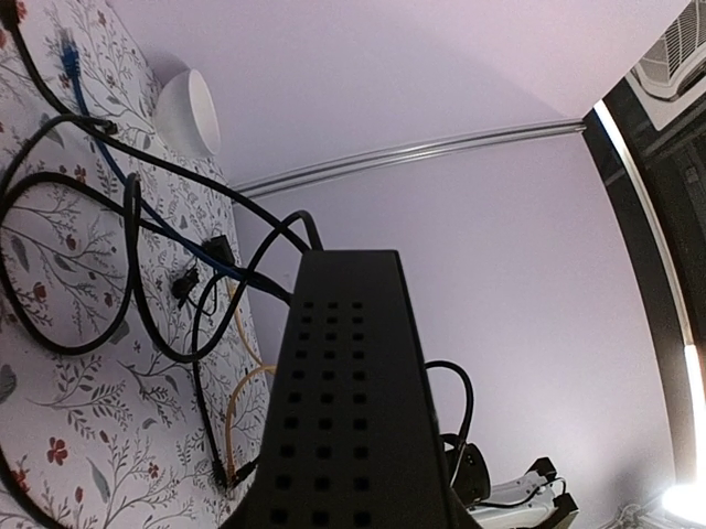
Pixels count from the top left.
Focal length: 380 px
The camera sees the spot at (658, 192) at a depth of 187.6 cm.
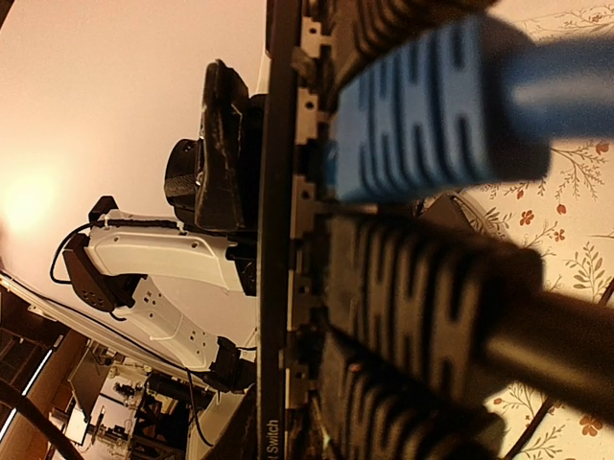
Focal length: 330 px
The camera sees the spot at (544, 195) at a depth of 25.9 cm.
